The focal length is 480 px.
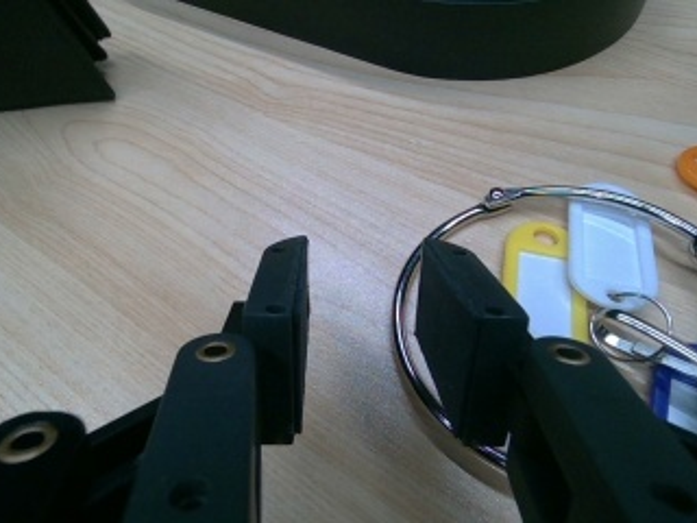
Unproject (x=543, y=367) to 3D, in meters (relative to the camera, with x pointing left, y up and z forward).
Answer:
(-0.027, -0.015, 0.067)

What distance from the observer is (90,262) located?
0.148 meters

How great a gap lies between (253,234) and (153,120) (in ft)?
0.248

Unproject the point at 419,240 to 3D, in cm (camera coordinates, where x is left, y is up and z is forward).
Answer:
(-2.1, 0.6, 14.6)

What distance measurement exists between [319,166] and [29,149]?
0.387ft

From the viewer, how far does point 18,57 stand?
177 mm

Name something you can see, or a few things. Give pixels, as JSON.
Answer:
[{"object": "key ring", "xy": [478, 212]}]

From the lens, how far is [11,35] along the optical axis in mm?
170

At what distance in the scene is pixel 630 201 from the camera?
0.141m

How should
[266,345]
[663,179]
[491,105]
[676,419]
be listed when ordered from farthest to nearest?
[491,105], [663,179], [676,419], [266,345]

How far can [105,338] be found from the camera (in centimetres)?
13.2

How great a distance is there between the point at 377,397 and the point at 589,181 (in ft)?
0.323

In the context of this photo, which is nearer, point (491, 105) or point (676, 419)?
point (676, 419)

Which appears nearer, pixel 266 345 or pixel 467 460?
pixel 266 345

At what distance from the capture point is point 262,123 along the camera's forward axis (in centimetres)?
18.0

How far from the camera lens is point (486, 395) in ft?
0.248

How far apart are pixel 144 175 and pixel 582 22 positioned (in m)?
0.168

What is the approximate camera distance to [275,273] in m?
0.086
